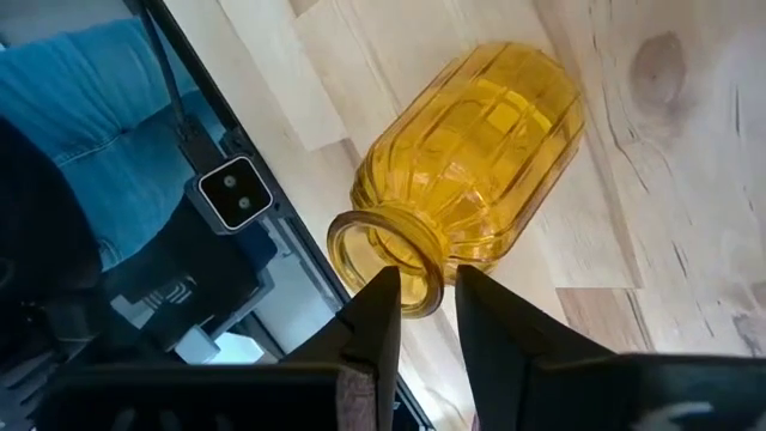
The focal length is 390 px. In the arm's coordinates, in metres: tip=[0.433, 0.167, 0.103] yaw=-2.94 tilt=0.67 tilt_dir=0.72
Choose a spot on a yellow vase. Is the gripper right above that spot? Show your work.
Yellow vase: at (459, 172)
Going straight down, the gripper lands at: (544, 139)
Offset right in the image ≈ -0.003 m
Offset up in the image ≈ 0.026 m, ignoring height (the point only appears below the landing spot because of the viewpoint)
Image right, in the arm's axes = (cos(yaw), sin(yaw)) = (cos(-2.94), sin(-2.94)) = (-0.980, -0.200)
Image up, in the arm's axes = (-sin(yaw), cos(yaw)) = (0.200, -0.980)
Move = offset right · image right + offset up · image up = -0.003 · (-0.980, -0.200) + 0.026 · (0.200, -0.980) = (0.008, -0.025) m
Target = tip + move = (0.433, 0.167) + (0.008, -0.025) = (0.441, 0.142) m
Distance to move = √(0.008² + (-0.025)²) = 0.026 m
Lined up (within 0.02 m)? 0.026 ≥ 0.02, so no
